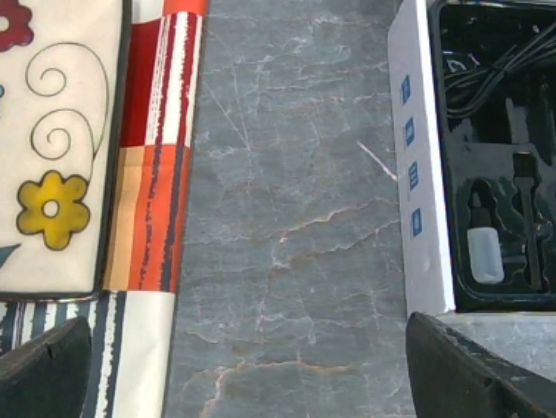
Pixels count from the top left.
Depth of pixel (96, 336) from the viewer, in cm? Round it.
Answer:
33 cm
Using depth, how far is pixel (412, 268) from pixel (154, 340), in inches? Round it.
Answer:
6 in
